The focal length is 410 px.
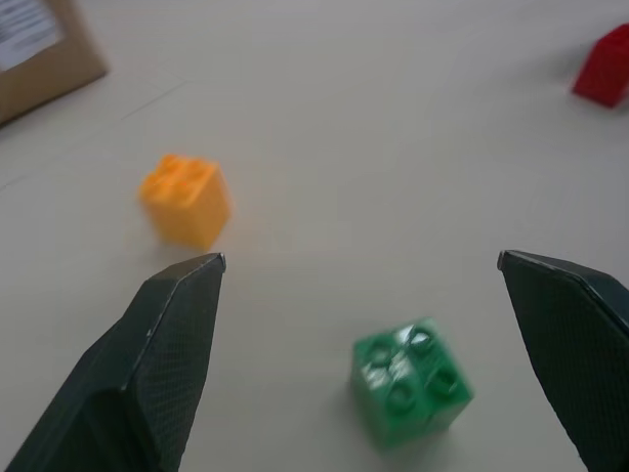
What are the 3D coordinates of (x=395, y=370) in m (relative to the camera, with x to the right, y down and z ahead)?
(0.027, 0.045, 0.134)

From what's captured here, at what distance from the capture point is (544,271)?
8.2cm

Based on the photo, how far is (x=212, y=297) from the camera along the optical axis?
0.302 feet

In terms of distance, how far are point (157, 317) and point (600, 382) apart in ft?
0.242

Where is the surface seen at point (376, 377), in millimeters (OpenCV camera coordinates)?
(20, 47, 133)

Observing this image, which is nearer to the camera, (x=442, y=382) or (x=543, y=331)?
(x=543, y=331)

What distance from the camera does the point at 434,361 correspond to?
13.4 centimetres

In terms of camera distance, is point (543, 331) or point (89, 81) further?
point (89, 81)

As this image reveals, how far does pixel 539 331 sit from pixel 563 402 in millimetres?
14

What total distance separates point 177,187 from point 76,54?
8.11 inches

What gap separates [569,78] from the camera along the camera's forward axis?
28.8 centimetres

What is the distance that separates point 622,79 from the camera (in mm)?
258

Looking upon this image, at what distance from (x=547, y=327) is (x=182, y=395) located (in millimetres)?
71

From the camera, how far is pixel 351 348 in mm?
162

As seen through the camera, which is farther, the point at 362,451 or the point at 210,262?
the point at 362,451

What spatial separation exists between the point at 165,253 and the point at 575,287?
18.7cm

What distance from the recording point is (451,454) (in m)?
0.138

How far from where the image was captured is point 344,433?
145mm

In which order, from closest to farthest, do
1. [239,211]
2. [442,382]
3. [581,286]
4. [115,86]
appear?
1. [581,286]
2. [442,382]
3. [239,211]
4. [115,86]

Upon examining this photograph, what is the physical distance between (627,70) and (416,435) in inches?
10.51

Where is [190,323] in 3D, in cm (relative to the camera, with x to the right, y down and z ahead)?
(-2.3, 1.6, 7.6)

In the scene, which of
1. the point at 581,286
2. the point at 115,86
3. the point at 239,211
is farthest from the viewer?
the point at 115,86

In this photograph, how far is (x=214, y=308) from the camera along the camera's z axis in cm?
9.4
